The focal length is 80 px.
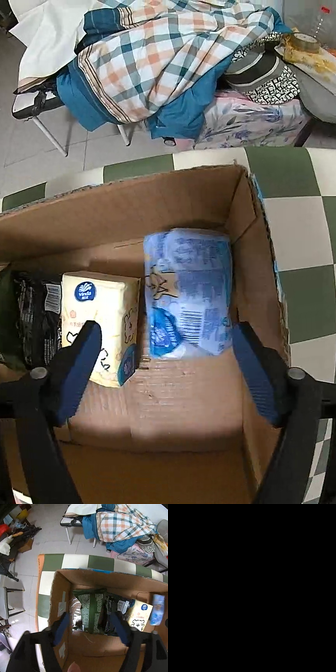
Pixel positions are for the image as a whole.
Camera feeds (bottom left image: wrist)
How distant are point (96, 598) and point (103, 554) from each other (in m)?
0.946

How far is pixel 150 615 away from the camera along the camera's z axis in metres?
0.170

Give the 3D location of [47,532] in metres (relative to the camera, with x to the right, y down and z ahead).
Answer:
(-0.693, -1.009, 1.072)

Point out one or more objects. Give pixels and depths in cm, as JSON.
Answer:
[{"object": "black packet", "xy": [110, 607], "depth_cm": 18.8}, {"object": "blue packet", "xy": [157, 608], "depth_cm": 15.5}, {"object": "cream tissue pack", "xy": [140, 615], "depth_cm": 15.5}, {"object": "open cardboard box", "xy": [115, 580], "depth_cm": 14.0}, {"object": "green packet", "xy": [90, 610], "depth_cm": 16.1}]

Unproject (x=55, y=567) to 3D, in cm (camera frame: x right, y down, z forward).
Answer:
(-9.2, -6.7, 23.3)

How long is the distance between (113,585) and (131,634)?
0.135 m

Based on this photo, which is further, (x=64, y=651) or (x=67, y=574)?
(x=64, y=651)

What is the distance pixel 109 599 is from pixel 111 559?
0.123m

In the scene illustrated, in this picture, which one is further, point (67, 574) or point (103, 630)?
point (103, 630)

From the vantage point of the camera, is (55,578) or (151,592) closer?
(55,578)

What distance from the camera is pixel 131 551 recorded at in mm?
643

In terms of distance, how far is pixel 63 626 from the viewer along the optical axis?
0.294 ft

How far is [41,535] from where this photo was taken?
1075 mm

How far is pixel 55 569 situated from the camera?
0.762 ft

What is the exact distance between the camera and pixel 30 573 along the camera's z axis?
1015 millimetres

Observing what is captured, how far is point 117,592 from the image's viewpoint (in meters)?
0.206

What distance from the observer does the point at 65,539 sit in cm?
102.4

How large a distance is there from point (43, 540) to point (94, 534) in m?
0.974
